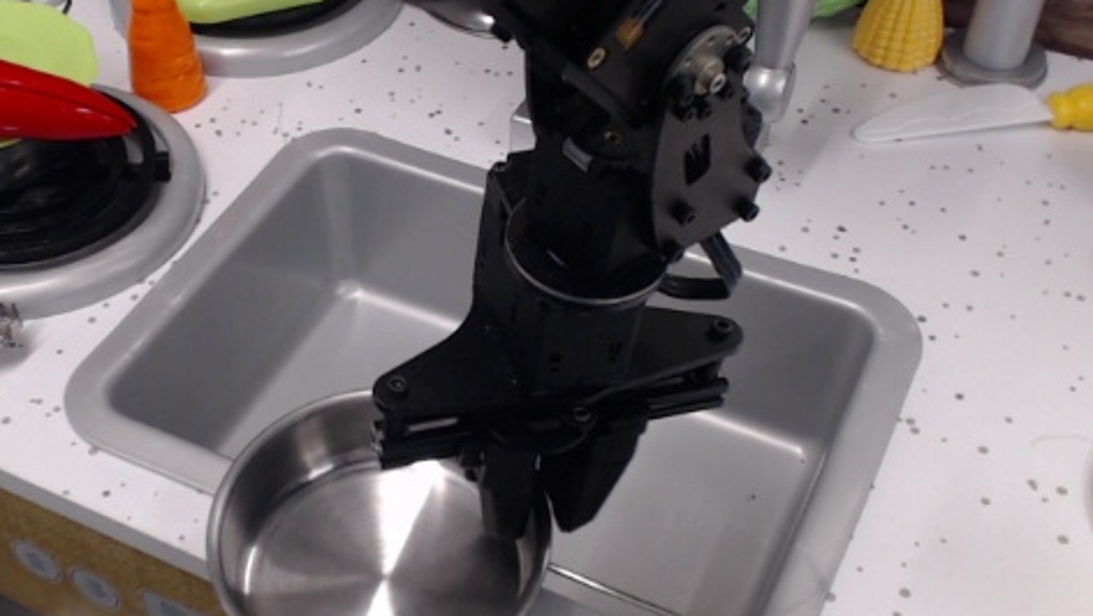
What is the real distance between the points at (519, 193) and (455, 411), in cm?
6.6
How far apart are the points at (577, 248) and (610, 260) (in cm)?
0.8
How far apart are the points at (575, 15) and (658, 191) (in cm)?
5.4
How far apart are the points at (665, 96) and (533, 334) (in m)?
0.086
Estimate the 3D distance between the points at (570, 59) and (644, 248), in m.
0.084
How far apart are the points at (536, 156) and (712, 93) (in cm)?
5.0
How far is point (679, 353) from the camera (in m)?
0.378
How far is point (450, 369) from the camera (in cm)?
36.9
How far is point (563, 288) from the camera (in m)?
0.329
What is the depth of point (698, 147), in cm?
31.6
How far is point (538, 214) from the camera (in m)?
0.335
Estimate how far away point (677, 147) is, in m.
0.294
